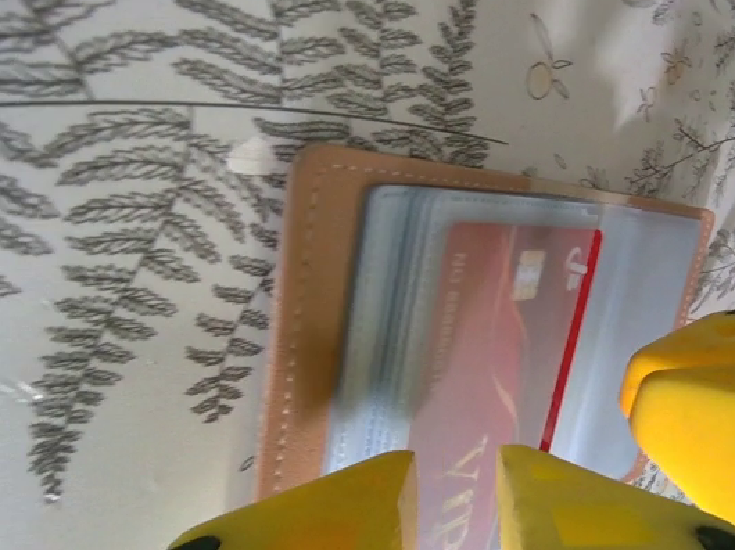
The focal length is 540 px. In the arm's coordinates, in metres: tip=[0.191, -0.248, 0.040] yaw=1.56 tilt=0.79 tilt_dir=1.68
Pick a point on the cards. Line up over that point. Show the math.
Cards: pixel (498, 345)
Going straight down, the gripper lands at: (400, 435)
Error right in the picture ≈ 0.026 m
Error up in the picture ≈ 0.010 m
Picture right, in the arm's axes = (cos(yaw), sin(yaw)) = (cos(1.56), sin(1.56)) = (0.011, 1.000)
Picture up, in the arm's axes = (-sin(yaw), cos(yaw)) = (-1.000, 0.011)
Move = error right × picture right + error up × picture up = 0.026 × (0.011, 1.000) + 0.010 × (-1.000, 0.011) = (-0.010, 0.026) m
Target = tip + move = (0.191, -0.248) + (-0.010, 0.026) = (0.181, -0.222) m
Distance to move = √((-0.010)² + 0.026²) = 0.028 m
Lined up before the move (within 0.02 m)? 0.028 ≥ 0.02, so no
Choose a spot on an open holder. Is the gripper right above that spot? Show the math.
Open holder: pixel (307, 290)
Going straight down, the gripper lands at: (400, 435)
Error right in the picture ≈ -0.013 m
Error up in the picture ≈ 0.034 m
Picture right, in the arm's axes = (cos(yaw), sin(yaw)) = (cos(1.56), sin(1.56)) = (0.011, 1.000)
Picture up, in the arm's axes = (-sin(yaw), cos(yaw)) = (-1.000, 0.011)
Move = error right × picture right + error up × picture up = -0.013 × (0.011, 1.000) + 0.034 × (-1.000, 0.011) = (-0.034, -0.013) m
Target = tip + move = (0.191, -0.248) + (-0.034, -0.013) = (0.157, -0.261) m
Distance to move = √((-0.034)² + (-0.013)²) = 0.036 m
Lined up (within 0.02 m)? 0.036 ≥ 0.02, so no
